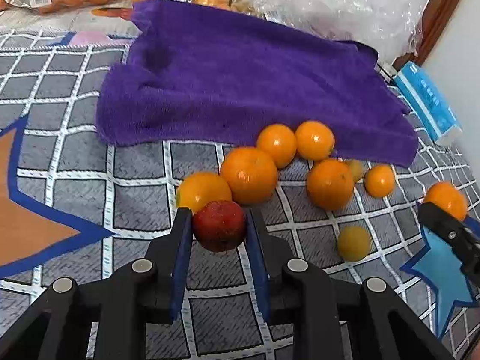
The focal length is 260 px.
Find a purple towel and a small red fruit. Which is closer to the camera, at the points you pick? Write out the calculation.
Purple towel: pixel (204, 72), depth ≈ 26.6 cm
Small red fruit: pixel (219, 227), depth ≈ 10.7 cm
Compare the depths: 10.7 < 26.6
Closer to the camera: small red fruit
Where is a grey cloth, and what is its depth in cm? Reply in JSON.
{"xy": [219, 356], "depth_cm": 10.5}
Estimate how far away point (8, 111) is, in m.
0.17
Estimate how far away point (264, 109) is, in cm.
19.9
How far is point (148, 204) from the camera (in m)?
0.16
